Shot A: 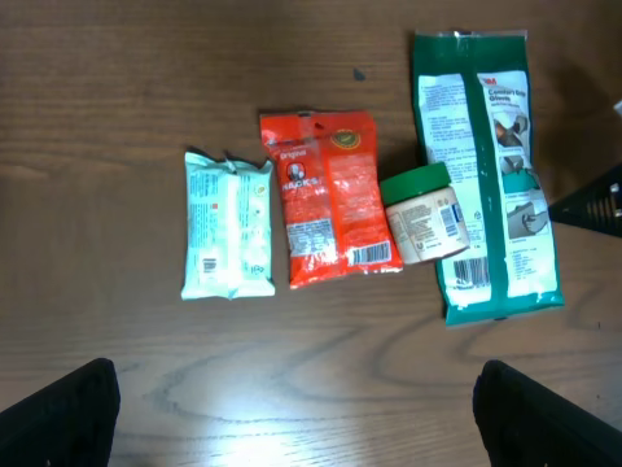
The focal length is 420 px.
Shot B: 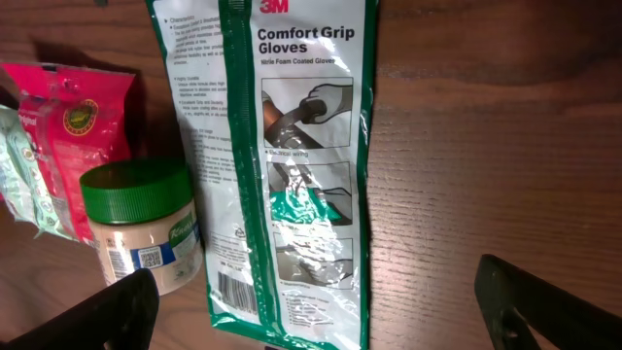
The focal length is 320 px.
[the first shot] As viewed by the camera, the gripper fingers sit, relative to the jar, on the left.
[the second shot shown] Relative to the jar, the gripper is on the right.
